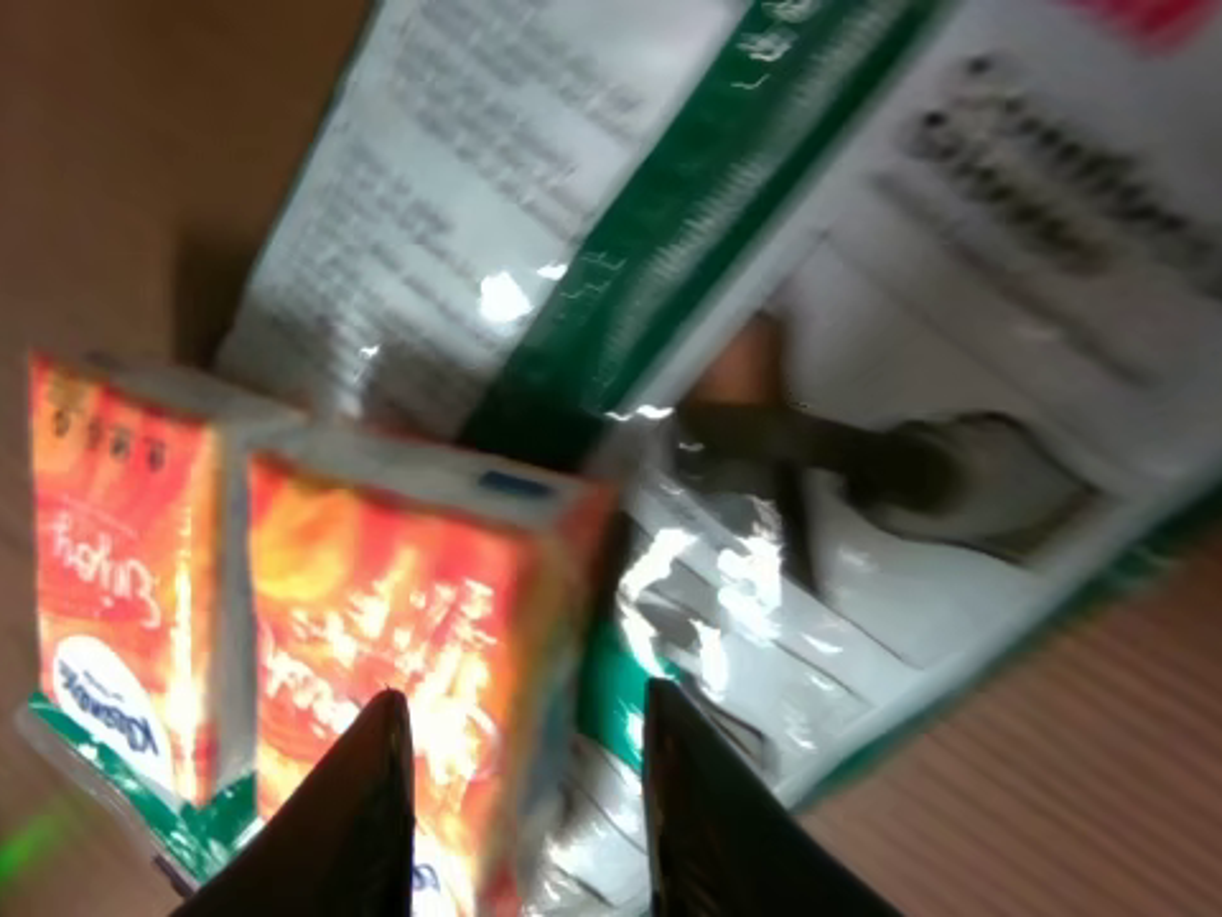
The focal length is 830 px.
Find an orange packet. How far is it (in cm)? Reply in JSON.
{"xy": [141, 431], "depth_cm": 13.5}
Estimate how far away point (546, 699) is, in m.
0.12
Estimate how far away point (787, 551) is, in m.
0.12
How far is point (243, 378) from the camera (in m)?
0.16
